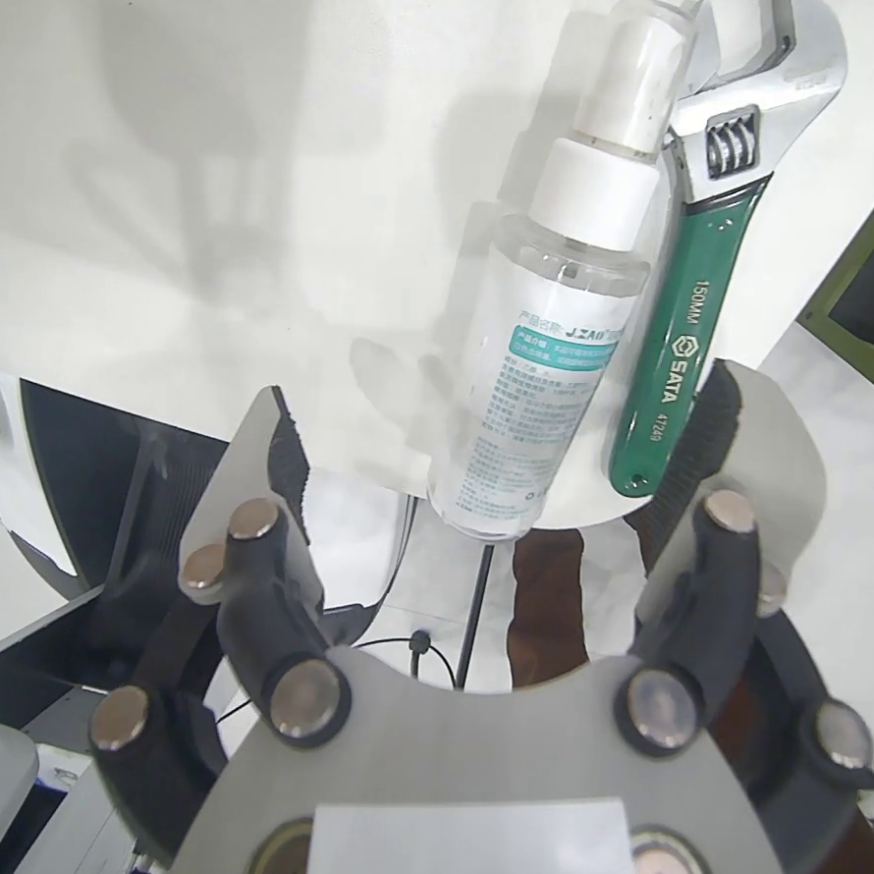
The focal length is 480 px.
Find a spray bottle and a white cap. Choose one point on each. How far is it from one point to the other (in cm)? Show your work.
Spray bottle: at (562, 285), depth ≈ 10.5 cm
White cap: at (592, 194), depth ≈ 10.1 cm
Offset across the image ≈ 2.0 cm
Depth offset = 10.5 - 10.1 = 0.4 cm
Total distance = √(offset across the image² + depth offset²) = √(2.0² + 0.4²) = 2.0 cm
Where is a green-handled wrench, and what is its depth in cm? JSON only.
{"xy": [732, 127], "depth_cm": 11.0}
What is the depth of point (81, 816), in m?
0.337
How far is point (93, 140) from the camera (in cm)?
12.7
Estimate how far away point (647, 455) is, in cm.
16.3
